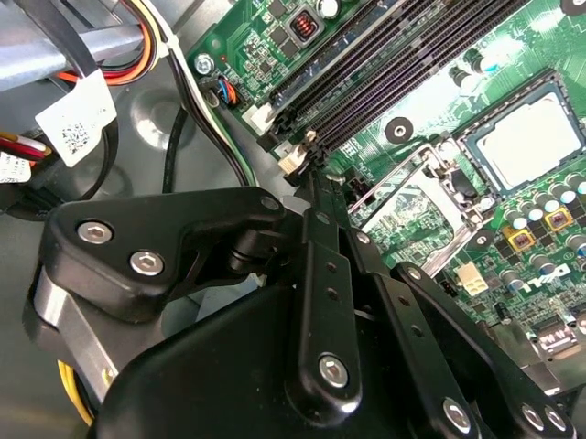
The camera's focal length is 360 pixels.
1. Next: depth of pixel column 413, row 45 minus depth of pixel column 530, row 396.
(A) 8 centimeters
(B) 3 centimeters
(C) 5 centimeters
C
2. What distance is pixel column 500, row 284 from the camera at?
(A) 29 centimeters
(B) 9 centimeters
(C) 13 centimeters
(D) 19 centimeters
D
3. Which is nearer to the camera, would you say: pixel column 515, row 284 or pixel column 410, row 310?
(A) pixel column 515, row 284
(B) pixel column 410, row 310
B
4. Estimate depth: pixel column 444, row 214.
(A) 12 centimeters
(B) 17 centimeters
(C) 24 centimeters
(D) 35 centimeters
B
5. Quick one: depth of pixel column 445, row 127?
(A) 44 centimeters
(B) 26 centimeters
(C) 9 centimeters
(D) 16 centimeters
D
